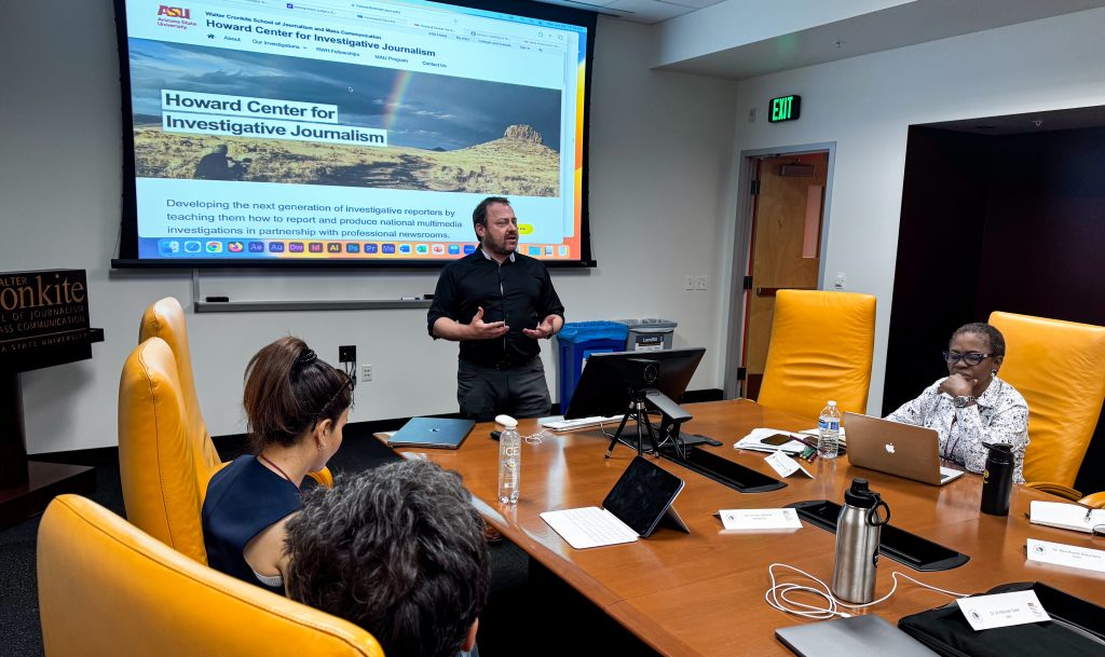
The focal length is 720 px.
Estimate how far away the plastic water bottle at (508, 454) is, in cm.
193.9
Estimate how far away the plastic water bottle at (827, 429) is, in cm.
243.6
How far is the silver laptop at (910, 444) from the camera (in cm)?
218.2
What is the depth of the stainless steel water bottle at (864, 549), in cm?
142.1
